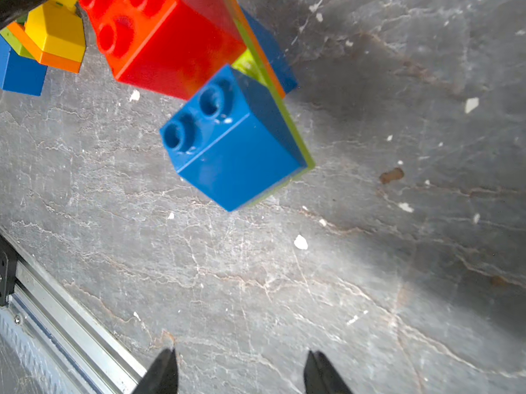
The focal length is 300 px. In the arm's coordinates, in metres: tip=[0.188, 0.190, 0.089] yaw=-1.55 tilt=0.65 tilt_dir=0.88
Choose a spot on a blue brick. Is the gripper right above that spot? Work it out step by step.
Blue brick: at (235, 136)
Spot straight below the gripper: (319, 285)
Error right in the image ≈ -0.001 m
Error up in the image ≈ 0.067 m
Image right, in the arm's axes = (cos(yaw), sin(yaw)) = (cos(-1.55), sin(-1.55)) = (0.021, -1.000)
Image up, in the arm's axes = (-sin(yaw), cos(yaw)) = (1.000, 0.021)
Move = error right × image right + error up × image up = -0.001 × (0.021, -1.000) + 0.067 × (1.000, 0.021) = (0.067, 0.002) m
New position = tip + move = (0.188, 0.190) + (0.067, 0.002) = (0.255, 0.192) m
Distance to move = √(0.067² + 0.002²) = 0.067 m
Lined up (within 0.02 m)? 0.067 ≥ 0.02, so no
